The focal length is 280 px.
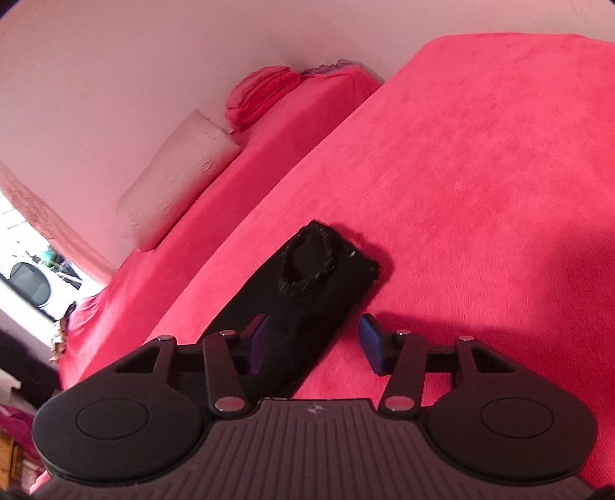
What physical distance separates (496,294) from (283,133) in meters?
0.725

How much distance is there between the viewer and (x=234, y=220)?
78.6cm

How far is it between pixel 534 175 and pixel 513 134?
0.051 meters

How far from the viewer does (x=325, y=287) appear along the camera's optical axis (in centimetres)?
18.7

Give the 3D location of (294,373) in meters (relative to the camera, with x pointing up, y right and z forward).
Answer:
(-0.079, -0.009, 0.174)

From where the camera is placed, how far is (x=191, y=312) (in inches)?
13.51

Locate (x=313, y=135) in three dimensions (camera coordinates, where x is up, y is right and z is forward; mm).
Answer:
(315, 15, 758)

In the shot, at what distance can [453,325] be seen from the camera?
12.9 centimetres

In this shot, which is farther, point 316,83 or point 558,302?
point 316,83

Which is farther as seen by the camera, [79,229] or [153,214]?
[79,229]

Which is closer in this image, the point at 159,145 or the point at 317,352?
the point at 317,352

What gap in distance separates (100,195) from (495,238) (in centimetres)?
159.2

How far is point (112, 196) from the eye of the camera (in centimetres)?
121.3

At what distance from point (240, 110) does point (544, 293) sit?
45.41 inches

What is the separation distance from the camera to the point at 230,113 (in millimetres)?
1094

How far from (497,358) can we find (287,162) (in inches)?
29.83

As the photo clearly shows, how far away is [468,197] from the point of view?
16.9 centimetres

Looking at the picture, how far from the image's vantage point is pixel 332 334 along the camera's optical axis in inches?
7.00

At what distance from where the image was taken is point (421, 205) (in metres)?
0.195

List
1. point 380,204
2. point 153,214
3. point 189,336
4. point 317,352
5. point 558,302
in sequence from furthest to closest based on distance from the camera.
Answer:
1. point 153,214
2. point 189,336
3. point 380,204
4. point 317,352
5. point 558,302

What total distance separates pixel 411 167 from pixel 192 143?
2.523 feet

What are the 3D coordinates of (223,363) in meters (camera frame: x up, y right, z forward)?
(-0.032, -0.024, 0.076)

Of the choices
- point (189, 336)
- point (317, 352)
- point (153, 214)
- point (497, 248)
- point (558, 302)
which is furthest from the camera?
point (153, 214)
